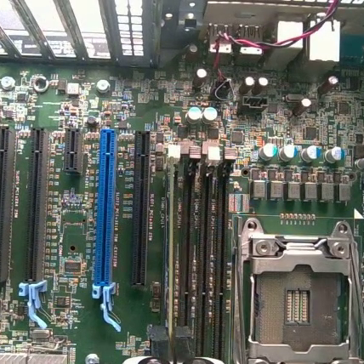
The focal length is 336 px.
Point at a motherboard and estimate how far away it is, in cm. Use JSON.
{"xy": [78, 339], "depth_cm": 19.8}
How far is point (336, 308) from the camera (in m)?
0.200
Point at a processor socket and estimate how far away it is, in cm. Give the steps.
Pixel: (299, 298)
Edges: (236, 303), (360, 307)
Size in pixels = √((360 - 236)² + (307 - 303)²) = 124 px
Physical size ≈ 7.5 cm
Depth = focal length × physical size / size in pixels = 336 × 7.5 / 124 = 20.3 cm
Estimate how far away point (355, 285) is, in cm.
20.0
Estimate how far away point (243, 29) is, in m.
0.192
